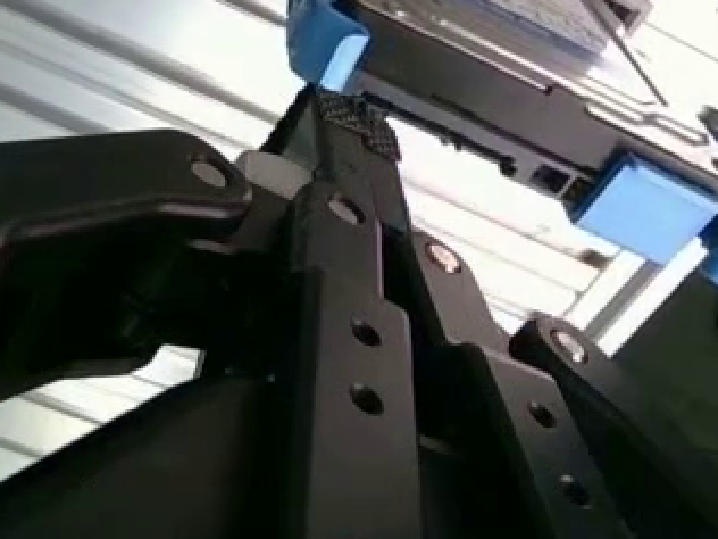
Estimate the distance between the camera and the spot at pixel (x=253, y=383).
(A) 5.3 cm
(B) 9.0 cm
-> (B)
Estimate the distance between the camera and the spot at pixel (x=435, y=494).
(A) 25.8 cm
(B) 15.1 cm
(C) 8.8 cm
(D) 5.1 cm
-> (C)
Estimate the distance between the camera and the spot at pixel (x=189, y=519).
(A) 7.3 cm
(B) 2.6 cm
(C) 1.5 cm
(D) 4.3 cm
-> (A)
